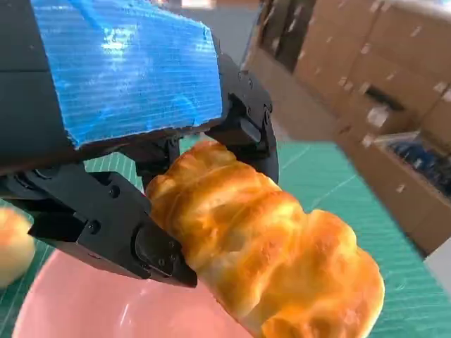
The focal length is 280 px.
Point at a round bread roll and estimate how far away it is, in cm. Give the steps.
Pixel: (16, 242)
Endpoints: (17, 213), (17, 277)
Size in the image = 277 − 213 = 64 px
True size ≈ 5.8 cm
Depth = focal length × true size / size in the image = 280 × 5.8 / 64 = 25.4 cm
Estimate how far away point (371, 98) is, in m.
1.61
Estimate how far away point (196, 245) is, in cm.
10.8
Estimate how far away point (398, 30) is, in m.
1.66
